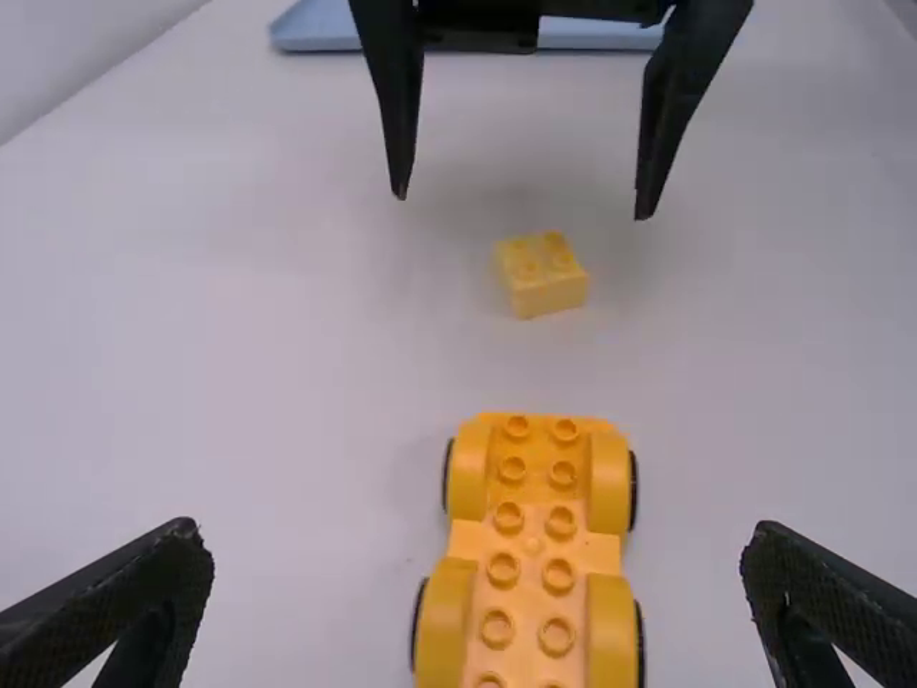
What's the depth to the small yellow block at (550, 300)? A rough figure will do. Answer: The small yellow block at (550, 300) lies at roughly 10 inches from the camera.
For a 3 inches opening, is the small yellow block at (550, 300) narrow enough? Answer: yep
